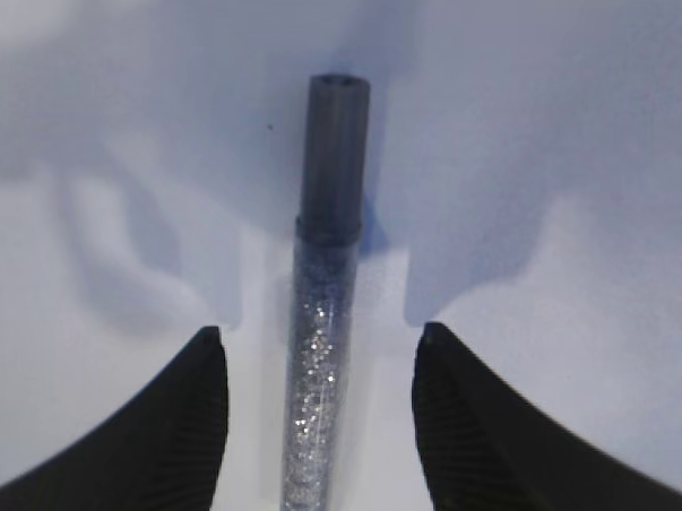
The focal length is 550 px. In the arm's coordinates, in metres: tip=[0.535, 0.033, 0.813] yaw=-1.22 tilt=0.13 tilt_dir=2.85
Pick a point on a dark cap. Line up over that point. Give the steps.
Dark cap: at (331, 156)
Where the gripper would land: (318, 322)
Gap right in the image ≈ 0.001 m
Gap up in the image ≈ 0.039 m
Image right, in the arm's axes = (cos(yaw), sin(yaw)) = (cos(-1.22), sin(-1.22)) = (0.344, -0.939)
Image up, in the arm's axes = (-sin(yaw), cos(yaw)) = (0.939, 0.344)
Move = gap right * image right + gap up * image up = 0.001 * (0.344, -0.939) + 0.039 * (0.939, 0.344) = (0.037, 0.012) m
Target = tip + move = (0.535, 0.033) + (0.037, 0.012) = (0.572, 0.045) m
Distance to move = sqrt(0.037^2 + 0.012^2) = 0.039 m
Lined up before moving (within 0.02 m)? 0.039 >= 0.02, so no
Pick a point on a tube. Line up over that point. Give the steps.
Tube: at (322, 404)
Where the gripper would land: (318, 322)
Gap right in the image ≈ 0.001 m
Gap up in the image ≈ -0.025 m
Image right, in the arm's axes = (cos(yaw), sin(yaw)) = (cos(-1.22), sin(-1.22)) = (0.344, -0.939)
Image up, in the arm's axes = (-sin(yaw), cos(yaw)) = (0.939, 0.344)
Move = gap right * image right + gap up * image up = 0.001 * (0.344, -0.939) + (-0.025) * (0.939, 0.344) = (-0.023, -0.010) m
Target = tip + move = (0.535, 0.033) + (-0.023, -0.010) = (0.512, 0.023) m
Distance to move = sqrt((-0.023)^2 + (-0.010)^2) = 0.025 m
Lined up before moving (within 0.02 m)? 0.025 >= 0.02, so no
